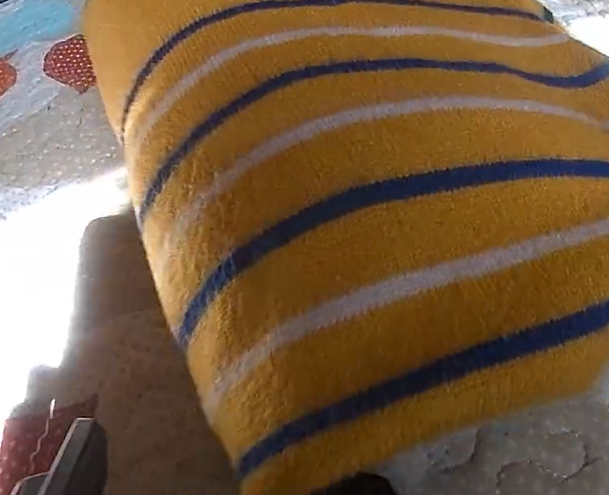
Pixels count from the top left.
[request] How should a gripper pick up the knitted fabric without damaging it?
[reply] Pinch a fold of it gently and lift slowly so the knit doesn't snag or stretch.
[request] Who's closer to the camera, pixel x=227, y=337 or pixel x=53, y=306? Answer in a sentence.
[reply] Pretty sure it's pixel x=227, y=337.
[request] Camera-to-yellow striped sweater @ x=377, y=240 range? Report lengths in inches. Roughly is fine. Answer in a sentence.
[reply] It's 4 in away.
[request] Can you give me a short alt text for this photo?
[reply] Mustard-yellow striped knit on a sunlit patterned quilt
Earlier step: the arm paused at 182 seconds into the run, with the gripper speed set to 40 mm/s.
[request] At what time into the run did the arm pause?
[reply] 182 seconds
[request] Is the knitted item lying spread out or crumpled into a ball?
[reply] It is spread fairly smooth rather than crumpled into a ball.
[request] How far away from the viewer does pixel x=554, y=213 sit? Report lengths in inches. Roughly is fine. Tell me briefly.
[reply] Roughly 5 in.
